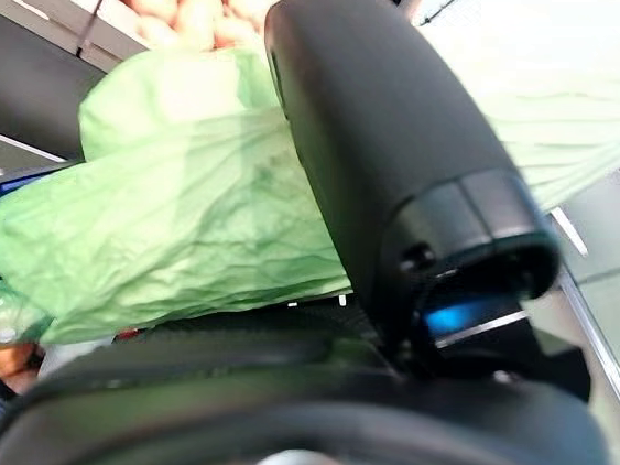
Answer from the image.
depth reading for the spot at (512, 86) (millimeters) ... 102
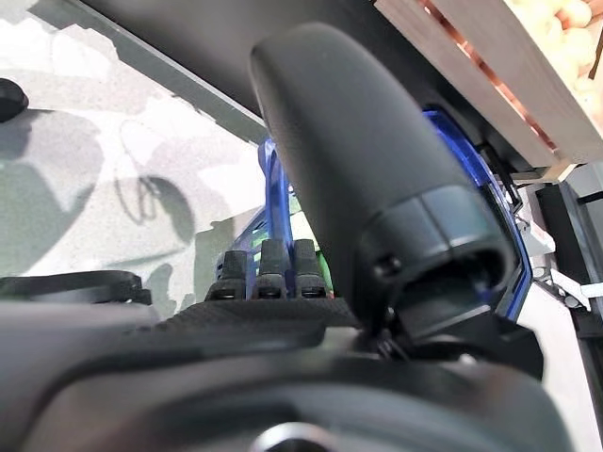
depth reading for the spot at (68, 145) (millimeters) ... 447
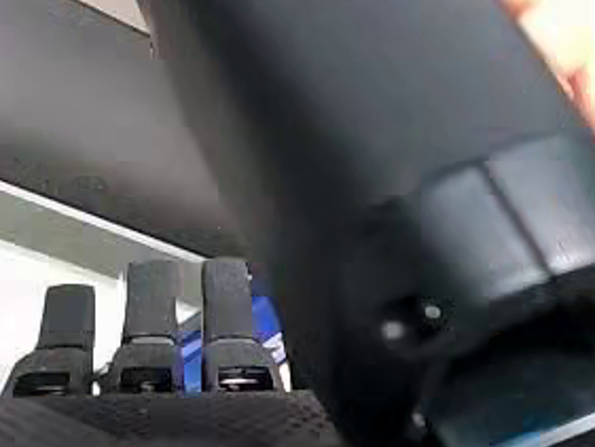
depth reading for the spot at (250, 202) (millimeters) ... 66
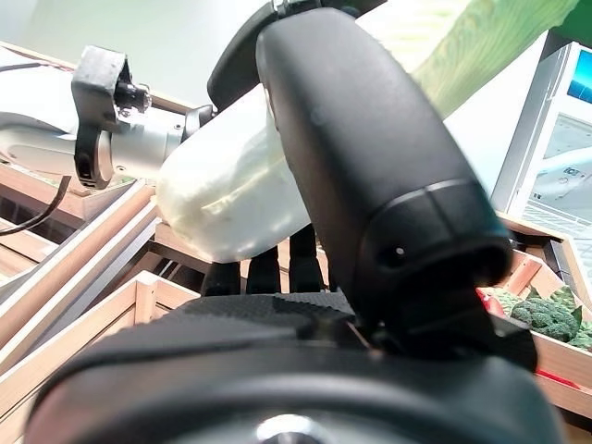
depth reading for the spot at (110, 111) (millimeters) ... 170
